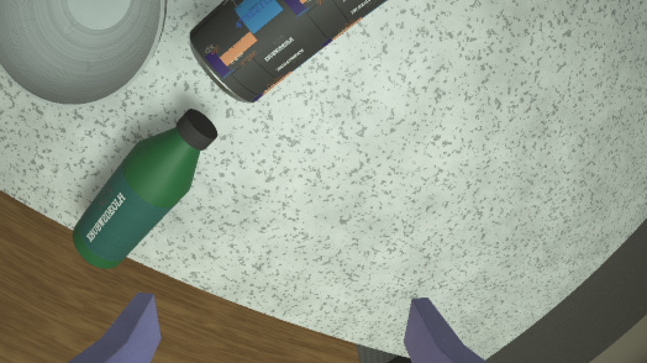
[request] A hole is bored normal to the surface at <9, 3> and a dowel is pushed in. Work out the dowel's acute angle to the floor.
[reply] Around 26 deg.
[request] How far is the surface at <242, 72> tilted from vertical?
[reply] Around 80 deg.
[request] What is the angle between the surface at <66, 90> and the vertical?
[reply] Around 17 deg.
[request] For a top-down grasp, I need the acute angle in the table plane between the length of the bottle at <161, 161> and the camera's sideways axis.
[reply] Around 42 deg.
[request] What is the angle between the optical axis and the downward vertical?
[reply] Around 35 deg.
